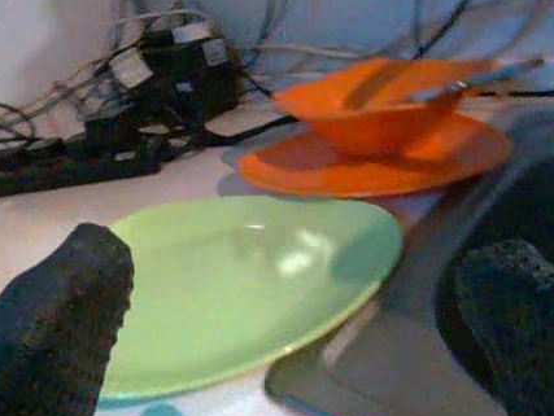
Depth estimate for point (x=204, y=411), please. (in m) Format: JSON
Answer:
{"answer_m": 0.240}
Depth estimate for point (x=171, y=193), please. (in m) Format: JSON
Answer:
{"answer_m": 0.508}
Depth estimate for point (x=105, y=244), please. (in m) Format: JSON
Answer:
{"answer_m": 0.091}
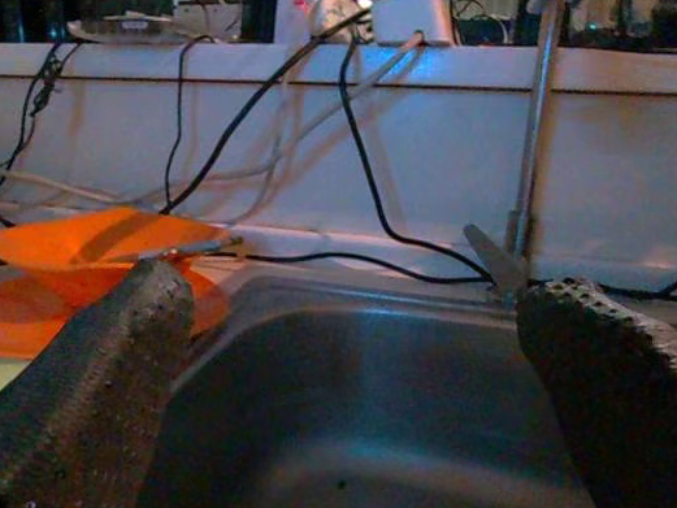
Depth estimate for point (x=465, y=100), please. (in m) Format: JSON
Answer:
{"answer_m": 0.490}
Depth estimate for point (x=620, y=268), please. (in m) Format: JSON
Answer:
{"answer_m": 0.512}
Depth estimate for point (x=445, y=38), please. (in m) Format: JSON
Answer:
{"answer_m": 0.464}
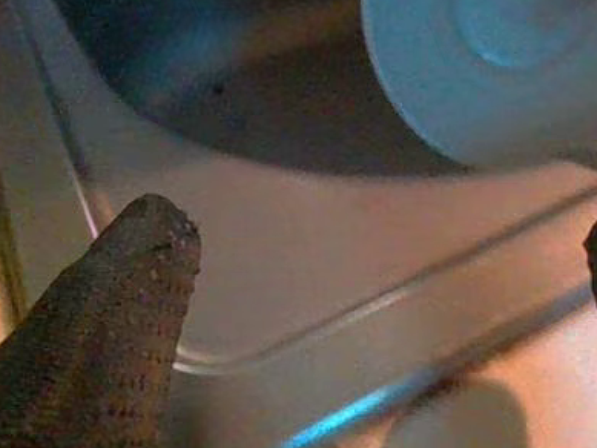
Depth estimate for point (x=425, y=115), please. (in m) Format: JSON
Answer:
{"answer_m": 0.277}
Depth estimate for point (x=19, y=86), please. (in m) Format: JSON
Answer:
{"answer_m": 0.195}
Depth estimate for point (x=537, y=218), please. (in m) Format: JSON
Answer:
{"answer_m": 0.150}
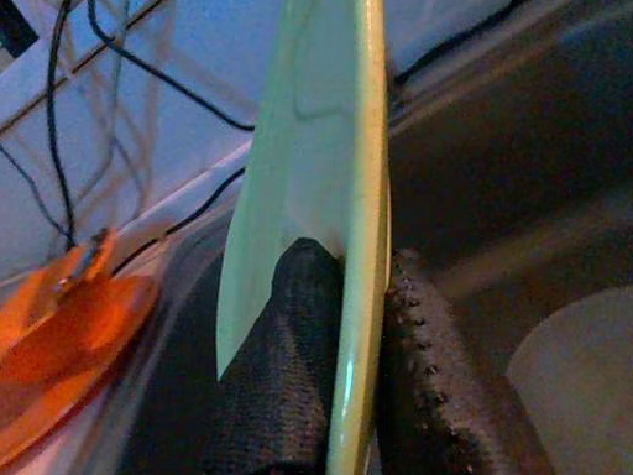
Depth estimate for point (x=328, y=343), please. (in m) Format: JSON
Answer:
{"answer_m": 0.068}
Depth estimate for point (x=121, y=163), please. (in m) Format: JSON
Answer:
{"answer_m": 0.518}
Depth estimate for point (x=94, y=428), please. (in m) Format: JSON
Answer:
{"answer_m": 0.317}
